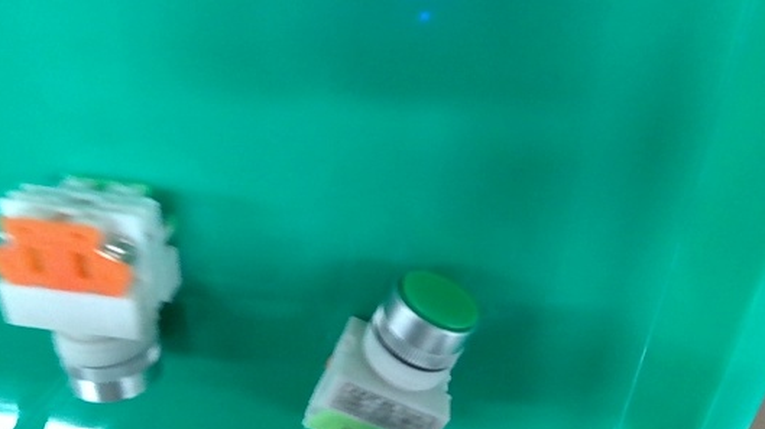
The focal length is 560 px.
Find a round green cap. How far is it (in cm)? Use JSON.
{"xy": [437, 298], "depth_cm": 15.8}
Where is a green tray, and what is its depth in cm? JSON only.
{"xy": [600, 122], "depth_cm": 14.6}
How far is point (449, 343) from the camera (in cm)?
15.1
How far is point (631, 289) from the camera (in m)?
0.172
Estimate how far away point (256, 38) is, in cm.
13.9
